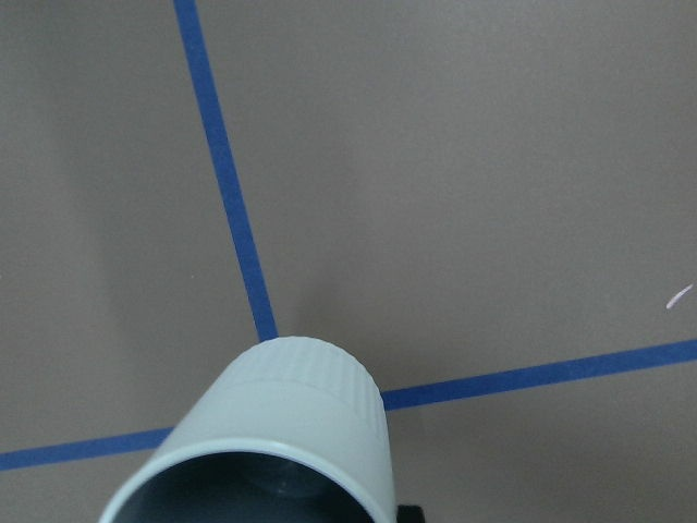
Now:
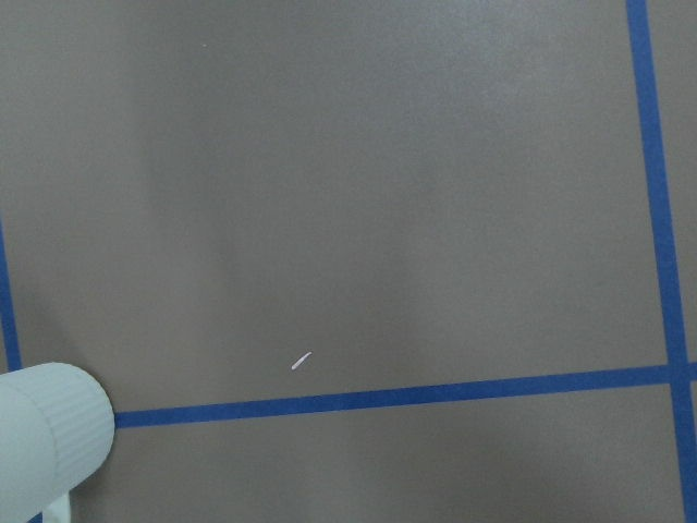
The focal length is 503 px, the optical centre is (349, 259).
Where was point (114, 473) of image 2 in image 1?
[420, 460]
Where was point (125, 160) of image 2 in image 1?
[412, 47]
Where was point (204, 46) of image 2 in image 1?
out of view
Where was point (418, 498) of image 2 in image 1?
out of view
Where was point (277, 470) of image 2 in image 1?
[642, 435]
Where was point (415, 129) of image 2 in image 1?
out of view
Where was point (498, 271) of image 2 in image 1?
out of view
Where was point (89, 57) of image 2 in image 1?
out of view
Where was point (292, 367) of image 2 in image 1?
[667, 306]
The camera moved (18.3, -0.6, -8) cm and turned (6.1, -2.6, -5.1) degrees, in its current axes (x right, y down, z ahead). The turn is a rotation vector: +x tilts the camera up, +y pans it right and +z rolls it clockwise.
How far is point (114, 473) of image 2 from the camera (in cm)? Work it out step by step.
In image 1: (420, 460)
Lens distortion: small
Without the rotation = (420, 460) rotated by (-6.1, 2.6, 5.1) degrees = (426, 534)
Disparity in x = 426 - 114 = 312 px
Pixels from centre = 426 - 349 = 77 px
Depth = (focal length · move right - pixels from centre · move ahead) / disparity = (503 · 18.3 - 77 · (-8)) / 312 = (9204.9 - (-616)) / 312 = 9820.9 / 312 = 31.5 cm
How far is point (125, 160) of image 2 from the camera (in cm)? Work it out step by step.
In image 1: (412, 47)
Lens distortion: small
Without the rotation = (412, 47) rotated by (-6.1, 2.6, 5.1) degrees = (448, 113)
Disparity in x = 448 - 125 = 323 px
Pixels from centre = 448 - 349 = 99 px
Depth = (focal length · move right - pixels from centre · move ahead) / disparity = (503 · 18.3 - 99 · (-8)) / 323 = (9204.9 - (-792)) / 323 = 9996.9 / 323 = 31.0 cm
